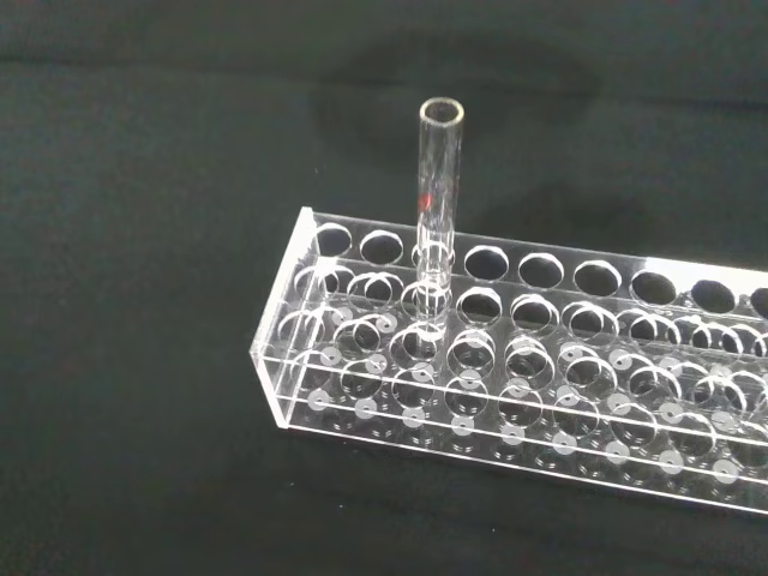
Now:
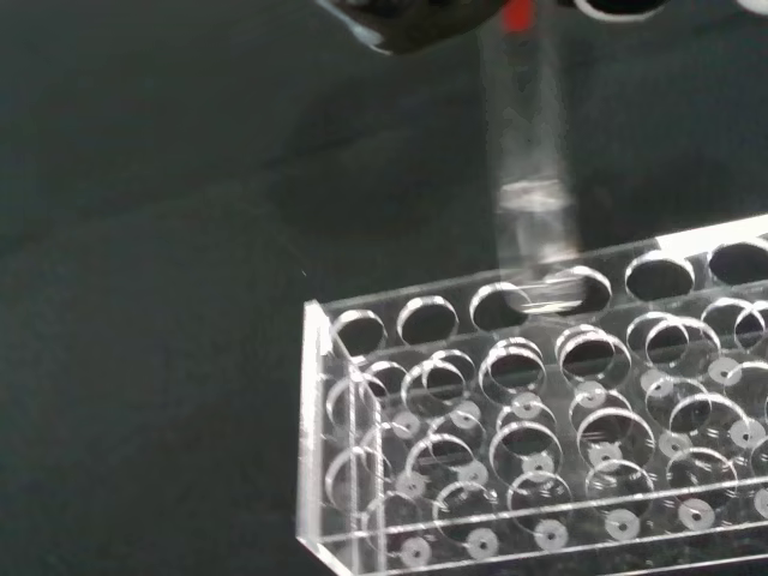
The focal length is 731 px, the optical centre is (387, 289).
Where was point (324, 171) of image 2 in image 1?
[355, 104]
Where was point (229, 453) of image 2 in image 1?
[213, 292]
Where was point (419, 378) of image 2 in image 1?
[365, 283]
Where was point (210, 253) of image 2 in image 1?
[244, 138]
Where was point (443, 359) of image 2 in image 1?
[384, 277]
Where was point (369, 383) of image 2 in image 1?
[326, 277]
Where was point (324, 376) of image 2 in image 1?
[298, 261]
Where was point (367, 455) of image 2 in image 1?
[311, 318]
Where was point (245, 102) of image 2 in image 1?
[312, 22]
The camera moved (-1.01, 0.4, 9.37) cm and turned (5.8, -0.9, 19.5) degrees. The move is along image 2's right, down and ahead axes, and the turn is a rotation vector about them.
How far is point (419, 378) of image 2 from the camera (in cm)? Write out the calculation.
Same point in image 1: (365, 283)
Lens distortion: small
With the camera's turn undone = (365, 283) rotated by (-5.8, 0.9, -19.5) degrees = (388, 362)
Disparity in x = 388 − 419 = -31 px
Pixels from centre = 388 − 387 = 1 px
Depth = (focal length × move right − pixels from centre × move ahead) / disparity = (731 × (-1.01) − 1 × 9.37) / (-31) = (-738.31 − 9.37) / (-31) = -747.68 / (-31) = 24.1 cm
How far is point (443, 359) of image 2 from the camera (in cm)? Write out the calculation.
Same point in image 1: (384, 277)
Lens distortion: small
With the camera's turn undone = (384, 277) rotated by (-5.8, 0.9, -19.5) degrees = (404, 349)
Disparity in x = 404 − 443 = -39 px
Pixels from centre = 404 − 387 = 17 px
Depth = (focal length × move right − pixels from centre × move ahead) / disparity = (731 × (-1.01) − 17 × 9.37) / (-39) = (-738.31 − 159.29) / (-39) = -897.6 / (-39) = 23.0 cm
